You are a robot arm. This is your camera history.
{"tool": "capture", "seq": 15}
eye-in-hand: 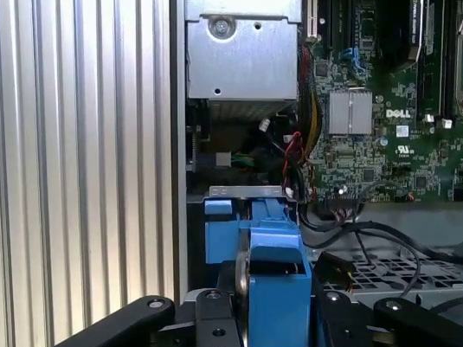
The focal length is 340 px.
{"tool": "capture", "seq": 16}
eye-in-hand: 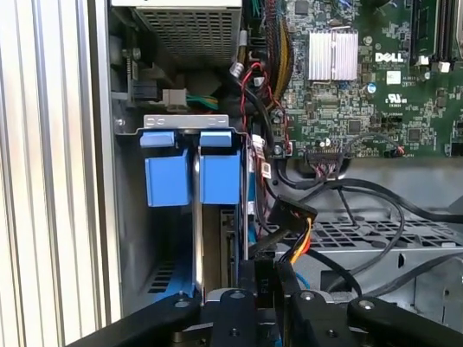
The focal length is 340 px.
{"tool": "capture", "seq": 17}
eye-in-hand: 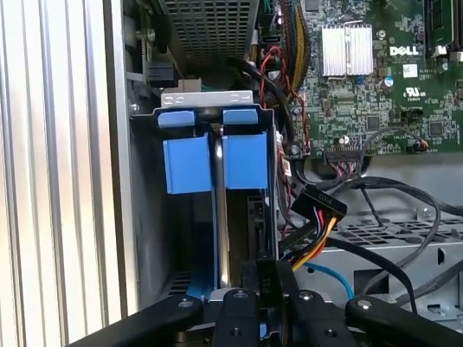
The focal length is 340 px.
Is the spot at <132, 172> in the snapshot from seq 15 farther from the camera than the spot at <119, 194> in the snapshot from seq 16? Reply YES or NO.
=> YES.
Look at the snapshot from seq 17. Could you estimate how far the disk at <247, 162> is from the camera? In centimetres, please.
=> Approx. 16.6 centimetres.
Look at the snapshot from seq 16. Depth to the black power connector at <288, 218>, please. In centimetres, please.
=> Approx. 18.4 centimetres.
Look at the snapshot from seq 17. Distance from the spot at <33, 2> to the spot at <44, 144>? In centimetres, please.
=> Approx. 13.2 centimetres.
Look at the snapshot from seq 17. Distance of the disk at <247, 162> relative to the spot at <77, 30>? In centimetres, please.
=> Approx. 25.5 centimetres.
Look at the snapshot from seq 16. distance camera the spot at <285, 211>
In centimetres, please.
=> Approx. 18.4 centimetres.
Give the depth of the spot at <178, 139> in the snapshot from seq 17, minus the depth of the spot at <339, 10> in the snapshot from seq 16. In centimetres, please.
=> -13.9 centimetres.
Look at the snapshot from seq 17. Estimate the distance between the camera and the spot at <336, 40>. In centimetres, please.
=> Approx. 29.6 centimetres.
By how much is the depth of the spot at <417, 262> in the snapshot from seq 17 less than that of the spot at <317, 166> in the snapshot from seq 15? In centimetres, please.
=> 12.3 centimetres.
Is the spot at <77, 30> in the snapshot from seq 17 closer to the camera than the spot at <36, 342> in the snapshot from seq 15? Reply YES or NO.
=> YES.
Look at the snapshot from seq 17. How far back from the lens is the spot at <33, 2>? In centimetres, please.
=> Approx. 32.3 centimetres.
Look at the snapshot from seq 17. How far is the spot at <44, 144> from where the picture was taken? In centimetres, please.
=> Approx. 33.0 centimetres.
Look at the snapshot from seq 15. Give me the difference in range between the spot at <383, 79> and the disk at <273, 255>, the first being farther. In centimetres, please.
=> Approx. 22.7 centimetres.
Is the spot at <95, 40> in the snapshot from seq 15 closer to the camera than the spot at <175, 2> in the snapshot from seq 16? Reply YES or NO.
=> NO.
